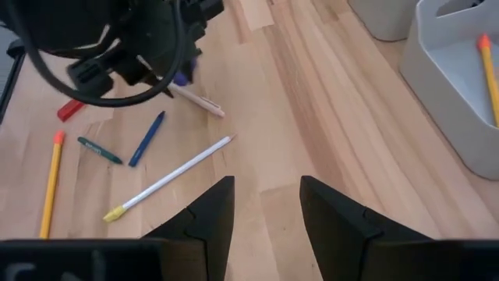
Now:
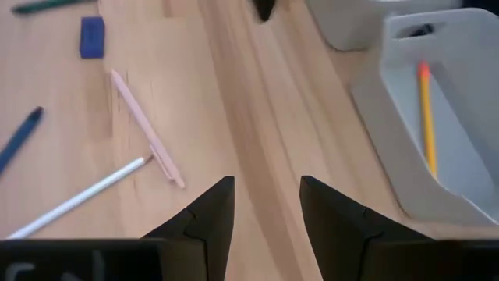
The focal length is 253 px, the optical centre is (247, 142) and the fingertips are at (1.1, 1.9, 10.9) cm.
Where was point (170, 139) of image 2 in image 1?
[247, 124]
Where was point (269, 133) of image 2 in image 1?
[326, 114]
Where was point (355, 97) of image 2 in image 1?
[405, 75]
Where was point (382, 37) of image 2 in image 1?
[416, 17]
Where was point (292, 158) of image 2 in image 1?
[348, 131]
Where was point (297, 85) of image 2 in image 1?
[349, 74]
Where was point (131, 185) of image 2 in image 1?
[220, 155]
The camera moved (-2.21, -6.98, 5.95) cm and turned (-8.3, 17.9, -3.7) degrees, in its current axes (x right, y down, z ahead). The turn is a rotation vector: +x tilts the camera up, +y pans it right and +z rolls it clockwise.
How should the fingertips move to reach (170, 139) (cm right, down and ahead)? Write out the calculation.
Match in image 1: (247, 124)
Lens distortion: small
Corrected for the turn = (247, 124) rotated by (8.3, -17.9, 3.7) degrees = (167, 82)
Disparity in y = 82 - 139 = -57 px
Pixels from centre = 82 - 142 = -60 px
Depth = (focal length * move down - pixels from centre * move ahead) / disparity = (253 * (-6.98) - (-60) * 5.95) / (-57) = (-1765.94 - (-357)) / (-57) = -1408.94 / (-57) = 24.7 cm
Right of the camera = (x - centre x) * depth / focal length = (170 - 247) * 24.7 / 253 = -7.5 cm
Down from the camera = (y - centre y) * depth / focal length = (139 - 142) * 24.7 / 253 = -0.3 cm
Offset = (right, down, depth) - fingertips = (-7.5, -0.3, 24.7) - (1.1, 1.9, 10.9) = (-8.6, -2.2, 13.8) cm
If I closed now, would that point be between the fingertips? no
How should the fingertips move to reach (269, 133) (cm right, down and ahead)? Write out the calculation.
Match in image 1: (326, 114)
Lens distortion: small
Corrected for the turn = (326, 114) rotated by (8.3, -17.9, 3.7) degrees = (248, 81)
Disparity in y = 81 - 133 = -52 px
Pixels from centre = 81 - 142 = -61 px
Depth = (focal length * move down - pixels from centre * move ahead) / disparity = (253 * (-6.98) - (-61) * 5.95) / (-52) = (-1765.94 - (-362.95)) / (-52) = -1402.99 / (-52) = 27.0 cm
Right of the camera = (x - centre x) * depth / focal length = (269 - 247) * 27.0 / 253 = 2.3 cm
Down from the camera = (y - centre y) * depth / focal length = (133 - 142) * 27.0 / 253 = -1.0 cm
Offset = (right, down, depth) - fingertips = (2.3, -1.0, 27.0) - (1.1, 1.9, 10.9) = (1.2, -2.9, 16.1) cm
If I closed now, would that point be between the fingertips? no
